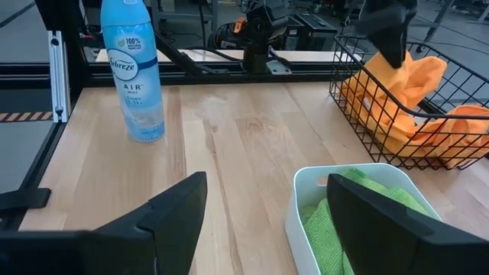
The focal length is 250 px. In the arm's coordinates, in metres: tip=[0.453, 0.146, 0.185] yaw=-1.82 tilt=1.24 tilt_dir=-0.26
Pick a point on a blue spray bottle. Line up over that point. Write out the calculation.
Blue spray bottle: pixel (138, 73)
Where the gripper would land: below the image
Offset right in the image: about -0.144 m
Offset up in the image: about 0.217 m
Image right, in the arm's axes = (cos(yaw), sin(yaw)) = (cos(-1.82), sin(-1.82)) = (-0.247, -0.969)
Image up, in the arm's axes = (-sin(yaw), cos(yaw)) = (0.969, -0.247)
Move = offset right * image right + offset up * image up = -0.144 * (-0.247, -0.969) + 0.217 * (0.969, -0.247) = (0.246, 0.086) m
Target = tip + move = (0.453, 0.146) + (0.246, 0.086) = (0.699, 0.232) m
Distance to move = sqrt(0.246^2 + 0.086^2) = 0.261 m
Lined up before the move (within 0.02 m)? 0.261 >= 0.02, so no
